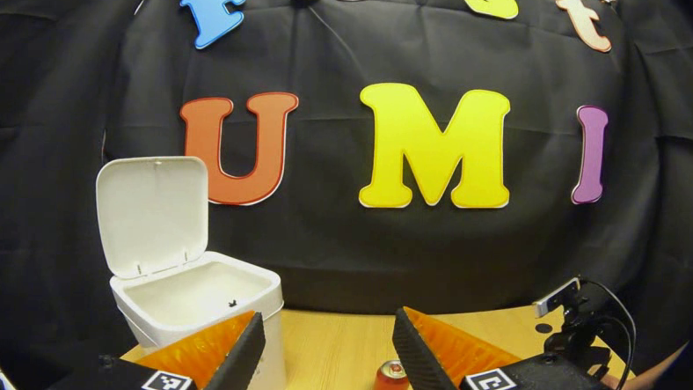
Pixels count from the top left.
Input: Please tell me the depth of the spot at pixel <552, 327> as seen from the camera. Round it.
Output: 50 centimeters
Input: Depth reading at the spot at pixel <238, 12>? Round it.
Output: 58 centimeters
Input: At what distance from the camera does the spot at pixel <245, 327> appear? Round it.
Output: 12 centimeters
Input: How far is the spot at pixel <273, 158> to the spot at pixel <552, 327>? Round it.
Output: 85 centimeters
Input: What depth would a depth sensor at the camera report for the spot at pixel <139, 38>? Round it.
Output: 54 centimeters
Input: What's the camera depth reading for the spot at pixel <277, 217>? Round it.
Output: 61 centimeters
